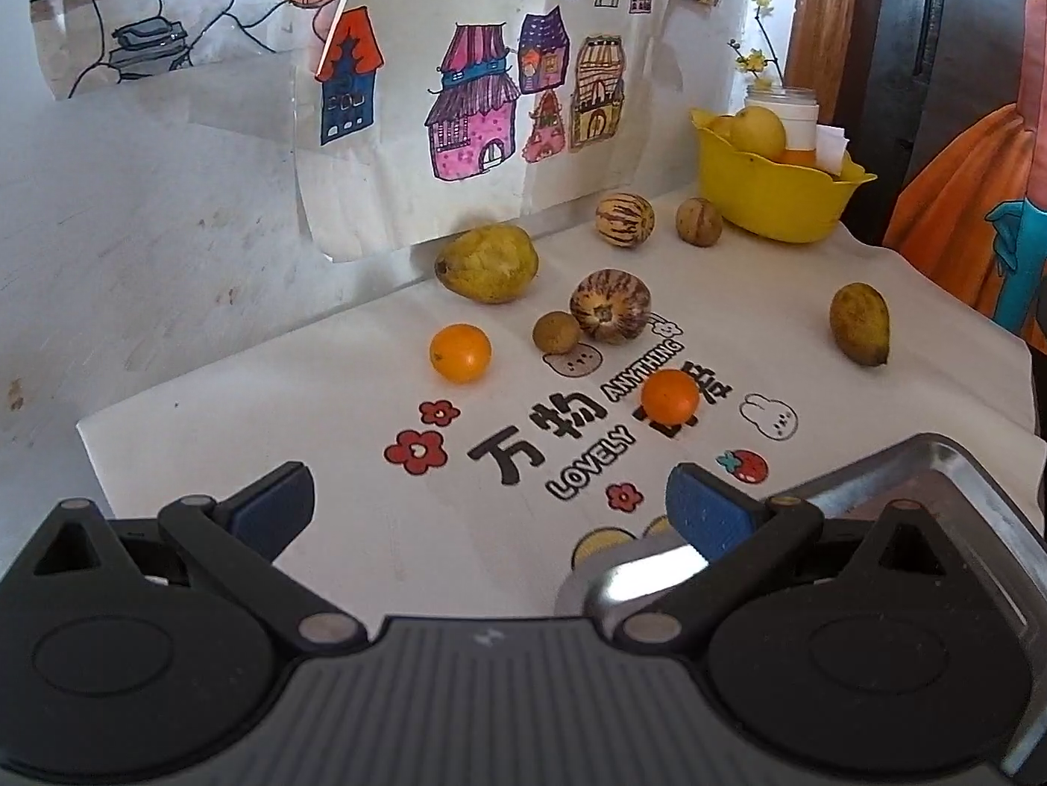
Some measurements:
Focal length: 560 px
Comparing the small orange at 461,349 and the large yellow-green fruit at 486,265, the physically smaller object is the small orange.
Pushing the yellow plastic bowl at 793,204 to the small orange at 461,349 moves it, in depth from the camera, closer
The small orange at 461,349 is the target; the vertical direction the yellow plastic bowl at 793,204 needs to travel in the image is down.
